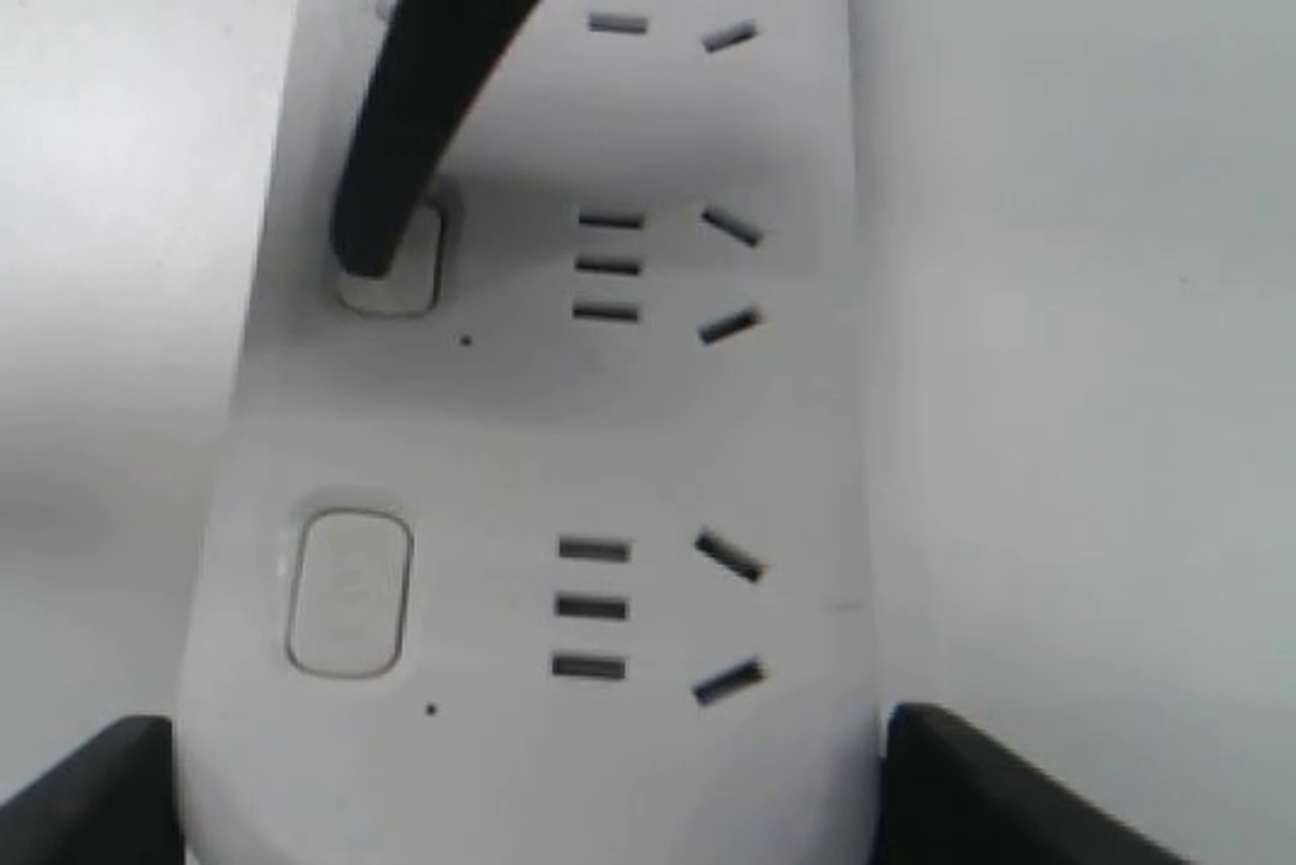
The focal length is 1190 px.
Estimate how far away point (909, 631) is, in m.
0.152
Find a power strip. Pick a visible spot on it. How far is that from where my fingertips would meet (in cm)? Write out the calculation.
Where the fingertips would meet: pixel (532, 846), depth ≈ 12.0 cm
Power strip: pixel (529, 677), depth ≈ 10.6 cm
Forward = object depth − fingertip depth = 10.6 − 12.0 = -1.4 cm
Right of the fingertips ≈ 0.0 cm
Down from the fingertips ≈ -1.9 cm
Distance = √(forward² + right² + down²) = √((-1.4)² + 0.0² + (-1.9)²) = 2.4 cm
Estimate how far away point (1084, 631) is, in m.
0.154
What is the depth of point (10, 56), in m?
0.177
